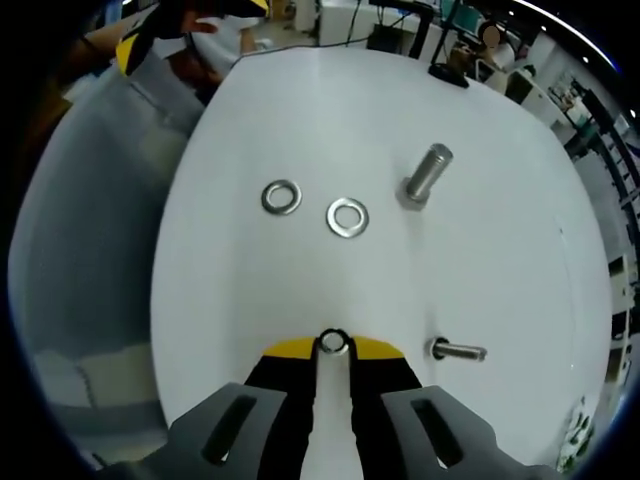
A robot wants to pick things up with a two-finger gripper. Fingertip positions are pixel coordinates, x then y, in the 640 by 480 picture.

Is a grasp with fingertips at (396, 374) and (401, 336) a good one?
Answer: No

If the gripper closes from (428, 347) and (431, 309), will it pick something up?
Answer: No

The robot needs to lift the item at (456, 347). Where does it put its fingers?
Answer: [[451, 371], [462, 330]]

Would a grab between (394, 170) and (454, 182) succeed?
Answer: Yes

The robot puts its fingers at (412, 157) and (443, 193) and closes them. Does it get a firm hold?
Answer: Yes

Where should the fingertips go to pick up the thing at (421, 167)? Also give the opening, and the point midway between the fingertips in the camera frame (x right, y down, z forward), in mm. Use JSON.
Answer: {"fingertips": [[407, 159], [446, 190]], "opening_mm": 41, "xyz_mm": [81, -57, 153]}

